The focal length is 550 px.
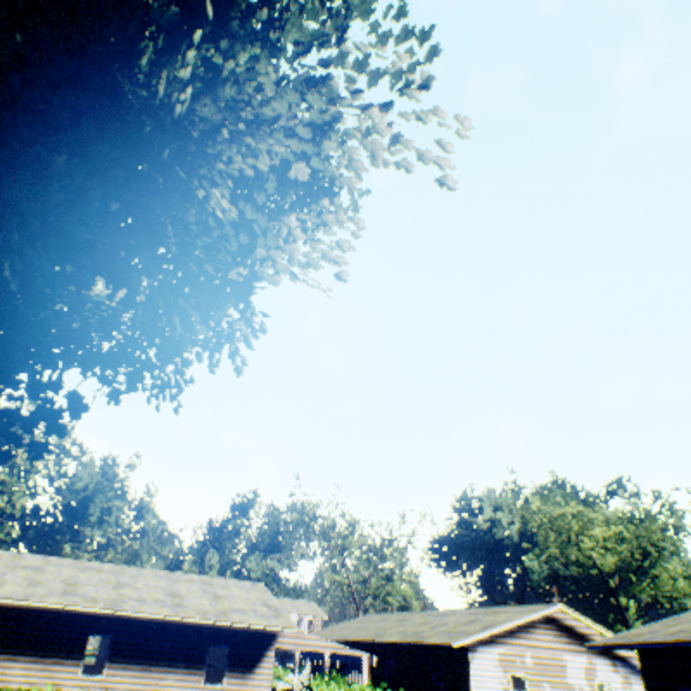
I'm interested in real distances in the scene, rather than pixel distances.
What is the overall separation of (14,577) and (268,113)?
23.1 meters

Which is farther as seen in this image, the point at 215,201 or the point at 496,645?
the point at 496,645

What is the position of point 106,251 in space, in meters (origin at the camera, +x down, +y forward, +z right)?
(-2.34, 13.22, -5.97)

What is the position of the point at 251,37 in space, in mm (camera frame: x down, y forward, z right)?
(-3606, 6374, -1132)

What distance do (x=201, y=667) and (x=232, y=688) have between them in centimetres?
162

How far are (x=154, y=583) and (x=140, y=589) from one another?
1.54 meters

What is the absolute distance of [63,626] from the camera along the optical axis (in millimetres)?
21832

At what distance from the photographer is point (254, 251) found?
44.2 feet

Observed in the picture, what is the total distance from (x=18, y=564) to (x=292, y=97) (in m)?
25.5

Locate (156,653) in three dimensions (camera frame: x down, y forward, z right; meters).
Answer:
(13.03, 22.84, -8.12)

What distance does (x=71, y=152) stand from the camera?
6.03 metres

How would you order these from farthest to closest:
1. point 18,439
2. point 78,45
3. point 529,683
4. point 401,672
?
point 401,672
point 529,683
point 18,439
point 78,45

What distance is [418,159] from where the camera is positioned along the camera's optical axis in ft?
39.4

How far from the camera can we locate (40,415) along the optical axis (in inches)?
596

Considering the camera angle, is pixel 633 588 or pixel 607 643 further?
pixel 633 588

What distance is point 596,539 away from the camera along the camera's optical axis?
236 feet

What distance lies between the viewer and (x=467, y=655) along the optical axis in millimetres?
26042

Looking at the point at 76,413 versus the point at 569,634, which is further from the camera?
the point at 569,634

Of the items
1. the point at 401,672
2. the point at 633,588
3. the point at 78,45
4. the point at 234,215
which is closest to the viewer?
the point at 78,45

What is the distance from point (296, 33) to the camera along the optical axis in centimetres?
990

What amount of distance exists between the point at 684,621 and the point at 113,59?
18152 mm

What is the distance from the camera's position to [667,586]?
6880 cm

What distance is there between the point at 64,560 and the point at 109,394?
628 inches
